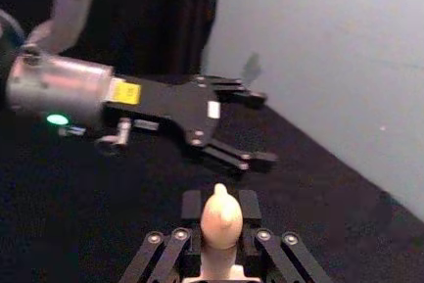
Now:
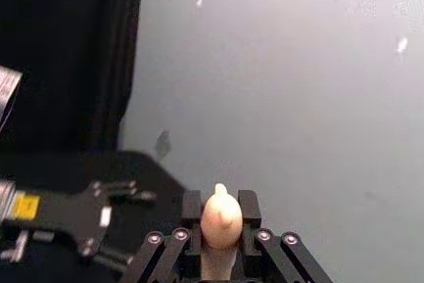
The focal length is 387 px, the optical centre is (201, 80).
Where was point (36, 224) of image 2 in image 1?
[139, 111]
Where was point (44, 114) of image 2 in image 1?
[127, 37]
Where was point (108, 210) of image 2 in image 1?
[215, 104]
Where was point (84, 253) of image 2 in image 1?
[193, 143]
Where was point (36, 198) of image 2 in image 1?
[137, 85]
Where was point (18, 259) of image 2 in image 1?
[121, 143]
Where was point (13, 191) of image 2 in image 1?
[112, 76]
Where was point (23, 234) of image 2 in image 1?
[125, 121]
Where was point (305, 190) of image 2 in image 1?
out of view
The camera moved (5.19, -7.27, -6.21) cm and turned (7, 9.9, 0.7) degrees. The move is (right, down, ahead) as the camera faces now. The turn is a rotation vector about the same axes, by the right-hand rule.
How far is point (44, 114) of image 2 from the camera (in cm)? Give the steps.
Same point in image 1: (127, 37)
Lens distortion: small
Without the rotation = (127, 37) rotated by (-7, -9.9, -0.7) degrees = (55, 85)
Shift in y = 85 − 114 = -29 px
Pixels from centre = 85 − 80 = 5 px
Depth = (focal length × move down − pixels from centre × move ahead) / shift = (387 × (-7.27) − 5 × (-6.21)) / (-29) = (-2813.49 − (-31.05)) / (-29) = -2782.44 / (-29) = 95.9 cm
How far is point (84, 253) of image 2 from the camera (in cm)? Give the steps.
Same point in image 1: (193, 143)
Lens distortion: small
Without the rotation = (193, 143) rotated by (-7, -9.9, -0.7) degrees = (125, 195)
Shift in y = 195 − 253 = -58 px
Pixels from centre = 195 − 80 = 115 px
Depth = (focal length × move down − pixels from centre × move ahead) / shift = (387 × (-7.27) − 115 × (-6.21)) / (-58) = (-2813.49 − (-714.15)) / (-58) = -2099.34 / (-58) = 36.2 cm
